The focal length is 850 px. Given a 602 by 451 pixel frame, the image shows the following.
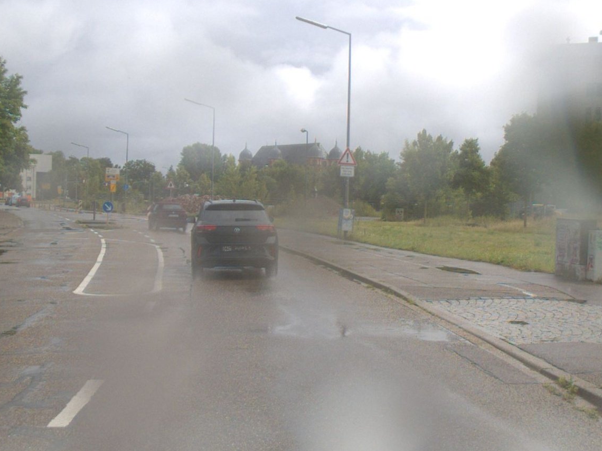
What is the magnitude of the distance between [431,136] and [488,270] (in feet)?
156

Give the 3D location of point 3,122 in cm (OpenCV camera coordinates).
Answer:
(-2380, -785, 6809)

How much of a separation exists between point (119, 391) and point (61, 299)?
6.92 m

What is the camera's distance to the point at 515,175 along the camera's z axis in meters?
51.9

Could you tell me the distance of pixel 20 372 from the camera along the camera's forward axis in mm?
7799

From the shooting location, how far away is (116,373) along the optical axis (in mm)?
7677

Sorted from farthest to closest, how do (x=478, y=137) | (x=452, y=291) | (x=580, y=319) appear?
(x=478, y=137)
(x=452, y=291)
(x=580, y=319)

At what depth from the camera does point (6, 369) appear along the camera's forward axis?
307 inches

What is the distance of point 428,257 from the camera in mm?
22769

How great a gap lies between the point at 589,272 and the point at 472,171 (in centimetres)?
5738

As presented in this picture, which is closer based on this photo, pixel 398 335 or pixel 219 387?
pixel 219 387

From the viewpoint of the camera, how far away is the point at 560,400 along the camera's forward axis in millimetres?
6760

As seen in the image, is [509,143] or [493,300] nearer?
[493,300]

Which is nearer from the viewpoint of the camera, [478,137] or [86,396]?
[86,396]

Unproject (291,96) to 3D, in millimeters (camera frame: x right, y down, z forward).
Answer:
(-413, -5173, 35712)

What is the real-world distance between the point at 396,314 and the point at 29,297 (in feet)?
19.1

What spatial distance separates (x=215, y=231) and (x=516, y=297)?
20.0ft

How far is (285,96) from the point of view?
35719 millimetres

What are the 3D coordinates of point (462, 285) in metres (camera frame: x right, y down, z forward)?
(2.78, 0.98, 14.65)

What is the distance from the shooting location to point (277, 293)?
14.5 meters

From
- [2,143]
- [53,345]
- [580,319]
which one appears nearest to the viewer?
[53,345]

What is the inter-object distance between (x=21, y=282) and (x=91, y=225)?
30354 mm

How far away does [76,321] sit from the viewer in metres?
10.9
